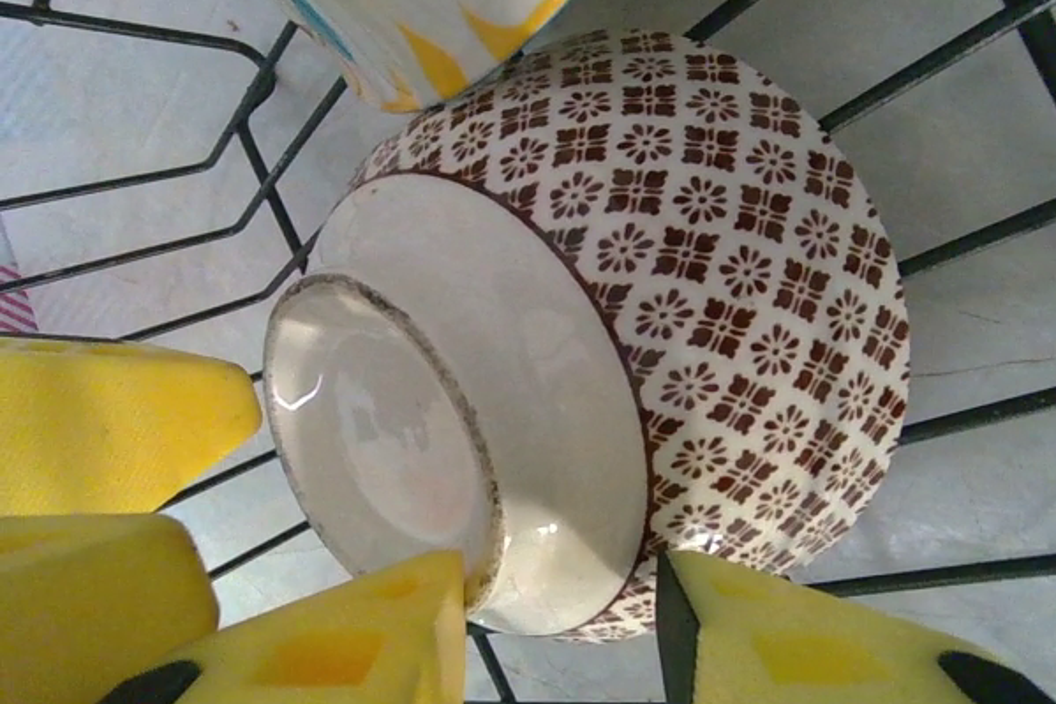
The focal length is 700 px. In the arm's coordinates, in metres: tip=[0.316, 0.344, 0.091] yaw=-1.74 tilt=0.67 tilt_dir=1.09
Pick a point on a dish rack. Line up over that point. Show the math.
Dish rack: pixel (1028, 2)
Spot straight below the gripper: (567, 585)
Gap right in the image: about 0.037 m
Gap up in the image: about 0.076 m
Image right, in the arm's axes = (cos(yaw), sin(yaw)) = (cos(-1.74), sin(-1.74)) = (-0.168, -0.986)
Image up, in the arm's axes = (-sin(yaw), cos(yaw)) = (0.986, -0.168)
Move = gap right * image right + gap up * image up = 0.037 * (-0.168, -0.986) + 0.076 * (0.986, -0.168) = (0.069, -0.049) m
New position = tip + move = (0.316, 0.344) + (0.069, -0.049) = (0.385, 0.295) m
Length of the move = sqrt(0.069^2 + (-0.049)^2) = 0.085 m
Lined up to begin with (within 0.02 m)? 0.085 >= 0.02, so no
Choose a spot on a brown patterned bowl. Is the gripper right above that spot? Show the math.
Brown patterned bowl: pixel (718, 233)
Spot straight below the gripper: (567, 585)
Gap right in the image: about 0.013 m
Gap up in the image: about 0.046 m
Image right, in the arm's axes = (cos(yaw), sin(yaw)) = (cos(-1.74), sin(-1.74)) = (-0.168, -0.986)
Image up, in the arm's axes = (-sin(yaw), cos(yaw)) = (0.986, -0.168)
Move = gap right * image right + gap up * image up = 0.013 * (-0.168, -0.986) + 0.046 * (0.986, -0.168) = (0.043, -0.021) m
New position = tip + move = (0.316, 0.344) + (0.043, -0.021) = (0.359, 0.323) m
Length of the move = sqrt(0.043^2 + (-0.021)^2) = 0.048 m
Lined up (within 0.02 m)? 0.048 >= 0.02, so no
